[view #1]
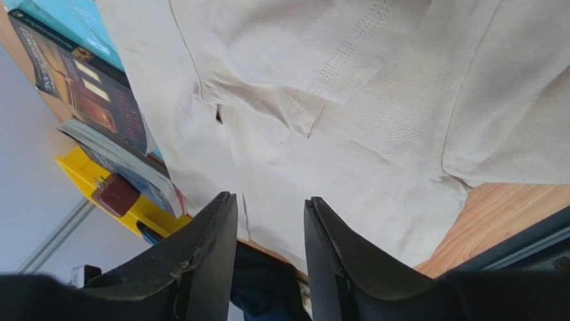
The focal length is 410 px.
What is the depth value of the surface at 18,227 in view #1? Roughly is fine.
approximately 904 mm

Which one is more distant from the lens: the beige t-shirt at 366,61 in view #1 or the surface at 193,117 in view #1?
the surface at 193,117 in view #1

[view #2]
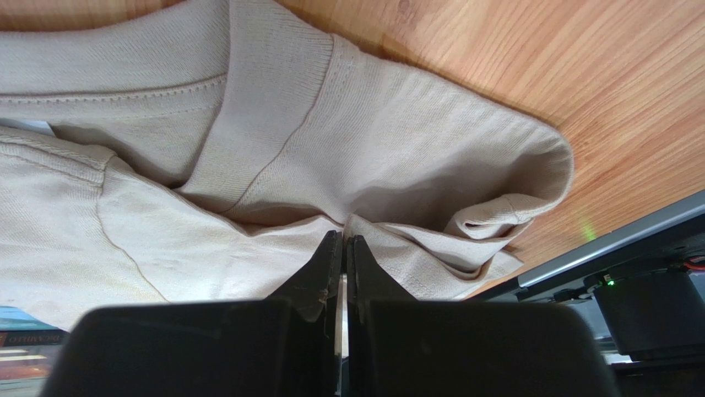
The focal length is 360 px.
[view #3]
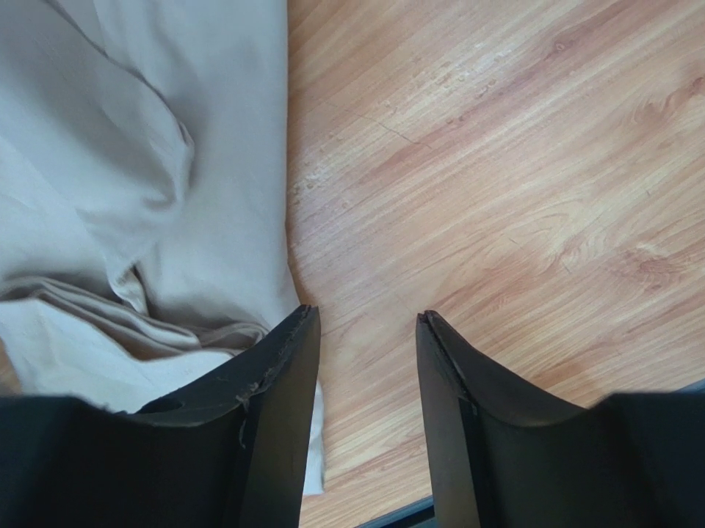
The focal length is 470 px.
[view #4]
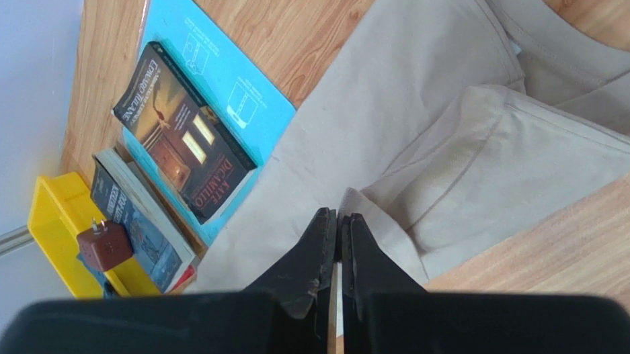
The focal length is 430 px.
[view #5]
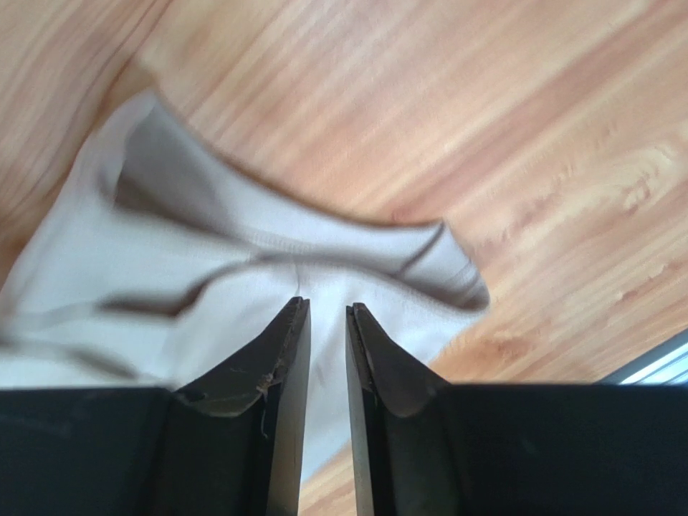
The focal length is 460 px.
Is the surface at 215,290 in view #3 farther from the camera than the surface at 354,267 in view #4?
yep

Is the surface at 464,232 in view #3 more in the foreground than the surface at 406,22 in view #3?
nope

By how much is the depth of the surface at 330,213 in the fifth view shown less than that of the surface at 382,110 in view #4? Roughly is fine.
156 mm

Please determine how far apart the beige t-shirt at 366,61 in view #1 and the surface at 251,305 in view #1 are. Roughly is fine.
approximately 596 mm

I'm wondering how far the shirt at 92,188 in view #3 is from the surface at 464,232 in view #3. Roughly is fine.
approximately 197 mm

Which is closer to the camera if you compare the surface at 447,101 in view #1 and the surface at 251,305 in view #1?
the surface at 447,101 in view #1

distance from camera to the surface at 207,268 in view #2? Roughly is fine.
approximately 206 mm

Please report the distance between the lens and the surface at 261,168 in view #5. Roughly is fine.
approximately 186 mm

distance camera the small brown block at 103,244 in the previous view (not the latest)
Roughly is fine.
approximately 691 mm

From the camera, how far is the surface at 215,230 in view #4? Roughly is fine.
approximately 606 mm

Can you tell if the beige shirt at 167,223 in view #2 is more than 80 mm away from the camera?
yep

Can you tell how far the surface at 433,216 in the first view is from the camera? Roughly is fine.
approximately 322 mm

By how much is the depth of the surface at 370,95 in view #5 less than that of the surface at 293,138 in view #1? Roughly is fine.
176 mm

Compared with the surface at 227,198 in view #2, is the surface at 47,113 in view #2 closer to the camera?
yep

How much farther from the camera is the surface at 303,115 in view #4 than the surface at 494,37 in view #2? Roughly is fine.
320 mm

